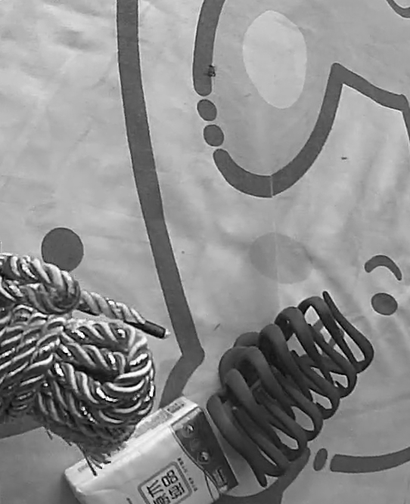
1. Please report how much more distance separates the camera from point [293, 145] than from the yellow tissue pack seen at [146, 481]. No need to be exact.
0.08 m
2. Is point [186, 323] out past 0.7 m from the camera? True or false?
False
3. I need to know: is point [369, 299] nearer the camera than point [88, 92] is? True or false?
False
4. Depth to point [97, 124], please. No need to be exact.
0.27 m
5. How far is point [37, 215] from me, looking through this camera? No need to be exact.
0.26 m
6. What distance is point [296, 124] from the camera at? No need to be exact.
0.33 m
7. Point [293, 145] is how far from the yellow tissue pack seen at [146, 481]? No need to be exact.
0.21 m
